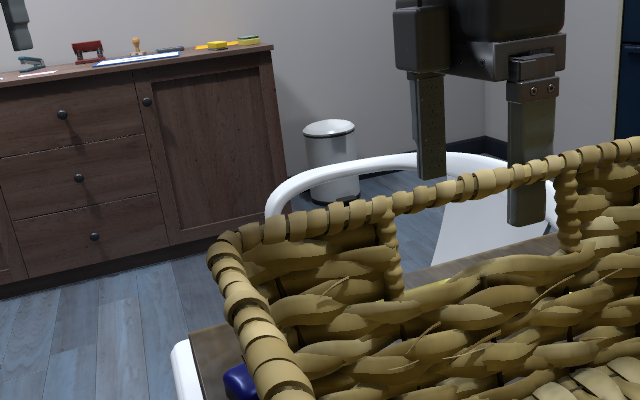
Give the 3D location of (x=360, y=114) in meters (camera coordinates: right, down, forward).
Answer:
(0.211, -0.446, 2.978)

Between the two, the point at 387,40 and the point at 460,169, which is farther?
the point at 387,40

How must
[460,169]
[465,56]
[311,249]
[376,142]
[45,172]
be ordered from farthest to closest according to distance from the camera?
[376,142], [45,172], [460,169], [465,56], [311,249]

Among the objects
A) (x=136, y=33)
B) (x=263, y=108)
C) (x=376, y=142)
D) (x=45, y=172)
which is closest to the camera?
(x=45, y=172)

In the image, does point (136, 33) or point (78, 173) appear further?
point (136, 33)

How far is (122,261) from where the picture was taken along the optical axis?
229.4 centimetres

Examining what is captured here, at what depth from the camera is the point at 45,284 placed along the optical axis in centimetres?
221.9

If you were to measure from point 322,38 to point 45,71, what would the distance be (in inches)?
49.89

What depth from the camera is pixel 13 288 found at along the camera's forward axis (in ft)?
7.16

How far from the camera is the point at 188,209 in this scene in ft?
7.54

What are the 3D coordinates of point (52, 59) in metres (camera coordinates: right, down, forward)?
(-1.138, -0.598, 2.429)

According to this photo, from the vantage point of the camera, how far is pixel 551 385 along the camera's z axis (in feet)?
1.02

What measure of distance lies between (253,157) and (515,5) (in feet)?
6.80

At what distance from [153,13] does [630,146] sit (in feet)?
8.22

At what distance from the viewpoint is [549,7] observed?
0.970 ft

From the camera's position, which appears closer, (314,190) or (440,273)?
(440,273)

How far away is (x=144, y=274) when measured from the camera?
2254mm

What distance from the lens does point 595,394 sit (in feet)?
1.00

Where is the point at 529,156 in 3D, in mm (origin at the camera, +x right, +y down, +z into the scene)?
(114, -24, 310)

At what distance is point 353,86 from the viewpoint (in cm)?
292.0

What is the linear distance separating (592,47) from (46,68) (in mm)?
2251

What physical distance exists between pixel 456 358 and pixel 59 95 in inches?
80.32

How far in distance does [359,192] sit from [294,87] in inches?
23.99
